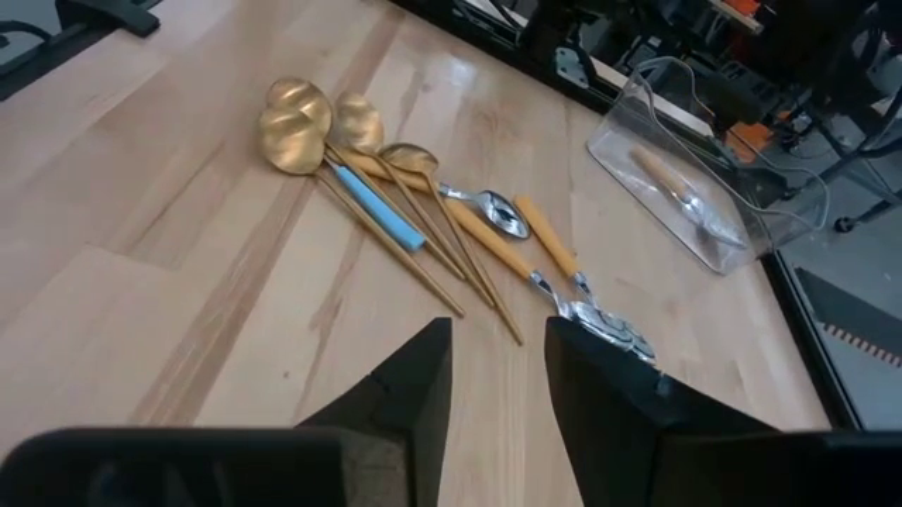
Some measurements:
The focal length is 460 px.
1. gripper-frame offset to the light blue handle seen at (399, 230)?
0.052 m to the left, 0.046 m down, 0.228 m forward.
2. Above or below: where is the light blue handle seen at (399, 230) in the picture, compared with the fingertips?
Above.
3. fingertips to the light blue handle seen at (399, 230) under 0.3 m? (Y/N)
Y.
